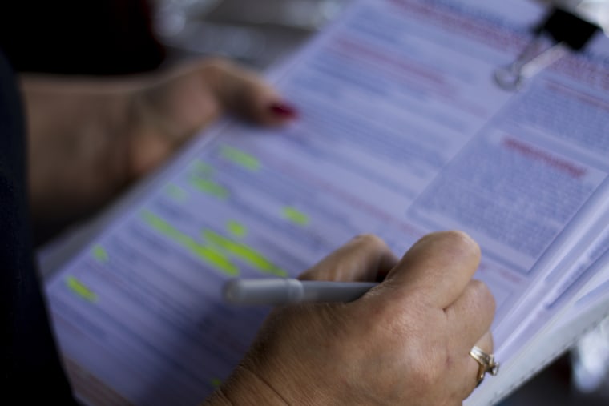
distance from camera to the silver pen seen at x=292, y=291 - 404 mm.
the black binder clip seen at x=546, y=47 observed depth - 535 mm.
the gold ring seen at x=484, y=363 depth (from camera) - 425 mm.
